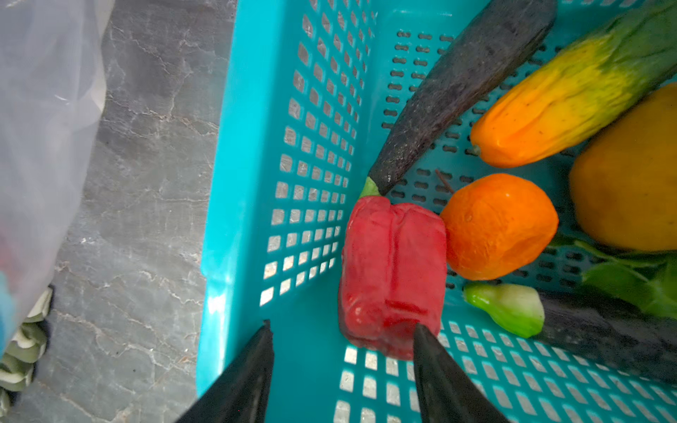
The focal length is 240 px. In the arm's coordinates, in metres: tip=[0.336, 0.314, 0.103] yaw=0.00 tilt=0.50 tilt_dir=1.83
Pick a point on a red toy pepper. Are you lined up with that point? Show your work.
Red toy pepper: pixel (391, 270)
Where the gripper would land: (343, 322)
Error right in the picture ≈ 0.022 m
Error up in the picture ≈ 0.021 m
Picture right, in the arm's axes = (cos(yaw), sin(yaw)) = (cos(0.00), sin(0.00)) = (1.000, 0.000)
Picture up, in the arm's axes = (-sin(yaw), cos(yaw)) = (0.000, 1.000)
Move = error right · picture right + error up · picture up = 0.022 · (1.000, 0.000) + 0.021 · (0.000, 1.000) = (0.022, 0.021) m
Target = tip + move = (0.336, 0.314) + (0.022, 0.021) = (0.358, 0.335) m
Distance to move = √(0.022² + 0.021²) = 0.030 m
Lined up (within 0.02 m)? 0.030 ≥ 0.02, so no
